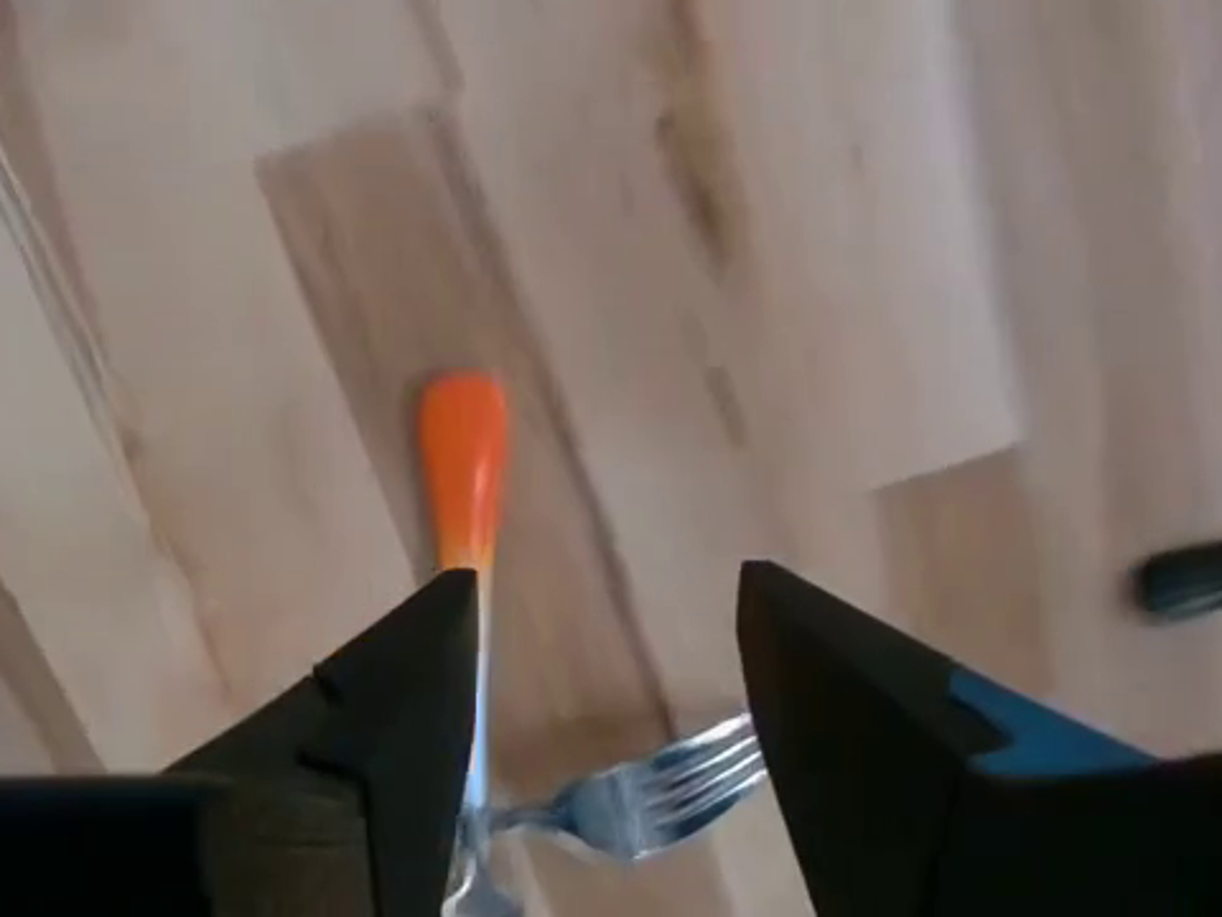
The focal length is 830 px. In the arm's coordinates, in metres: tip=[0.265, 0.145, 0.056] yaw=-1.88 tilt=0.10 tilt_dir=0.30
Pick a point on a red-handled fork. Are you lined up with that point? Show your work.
Red-handled fork: at (462, 472)
Going straight down, the gripper lands at: (600, 470)
Error right in the picture: about -0.027 m
Error up in the picture: about 0.000 m
Picture right, in the arm's axes = (cos(yaw), sin(yaw)) = (cos(-1.88), sin(-1.88)) = (-0.304, -0.953)
Picture up, in the arm's axes = (-sin(yaw), cos(yaw)) = (0.953, -0.304)
Move = error right * picture right + error up * picture up = -0.027 * (-0.304, -0.953) + 0.000 * (0.953, -0.304) = (0.008, 0.026) m
New position = tip + move = (0.265, 0.145) + (0.008, 0.026) = (0.273, 0.171) m
Distance to move = sqrt(0.008^2 + 0.026^2) = 0.027 m
Lined up (within 0.02 m)? 0.027 >= 0.02, so no
